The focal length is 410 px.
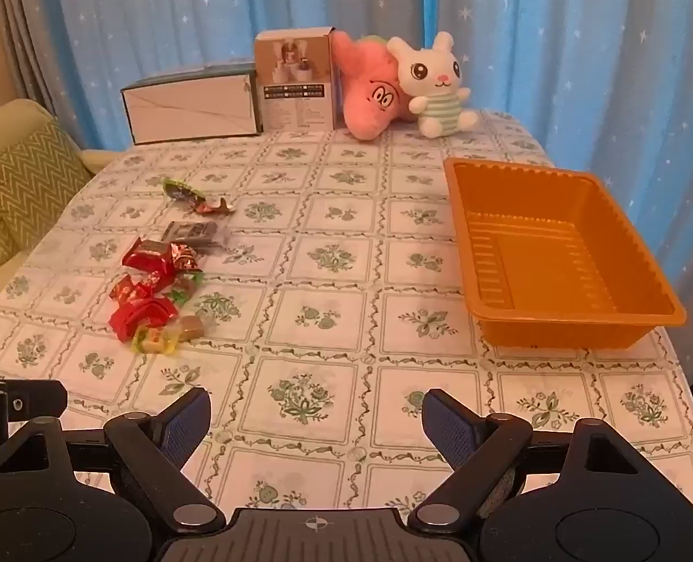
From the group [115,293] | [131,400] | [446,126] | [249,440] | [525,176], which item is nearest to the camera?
[249,440]

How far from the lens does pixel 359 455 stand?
0.277 m

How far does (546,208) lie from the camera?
48.9 centimetres

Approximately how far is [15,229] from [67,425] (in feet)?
3.612

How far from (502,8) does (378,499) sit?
2.850ft

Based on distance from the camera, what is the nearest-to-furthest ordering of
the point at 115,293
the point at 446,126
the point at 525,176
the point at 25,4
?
the point at 115,293
the point at 525,176
the point at 446,126
the point at 25,4

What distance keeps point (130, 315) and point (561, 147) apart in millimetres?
953

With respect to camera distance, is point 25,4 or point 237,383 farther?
point 25,4

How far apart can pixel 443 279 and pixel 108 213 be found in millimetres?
477

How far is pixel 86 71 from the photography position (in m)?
1.114

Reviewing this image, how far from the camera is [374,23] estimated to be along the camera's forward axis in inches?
30.12

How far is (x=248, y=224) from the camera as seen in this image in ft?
1.646

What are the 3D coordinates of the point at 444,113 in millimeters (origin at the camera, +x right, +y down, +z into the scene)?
(169, -284, 654)

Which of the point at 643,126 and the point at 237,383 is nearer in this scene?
the point at 237,383

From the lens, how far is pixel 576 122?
816 millimetres

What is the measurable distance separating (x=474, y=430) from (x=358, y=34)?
0.944 m

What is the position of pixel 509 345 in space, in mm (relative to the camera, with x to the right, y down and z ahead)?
(144, 55, 343)

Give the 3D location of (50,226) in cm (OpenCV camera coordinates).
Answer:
(-93.1, -18.4, 107.1)

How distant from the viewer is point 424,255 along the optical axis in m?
0.445

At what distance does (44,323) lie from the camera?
14.78 inches

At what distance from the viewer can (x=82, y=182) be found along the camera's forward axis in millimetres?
1175

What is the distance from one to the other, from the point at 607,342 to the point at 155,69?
1293 mm

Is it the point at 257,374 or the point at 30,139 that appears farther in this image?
the point at 30,139
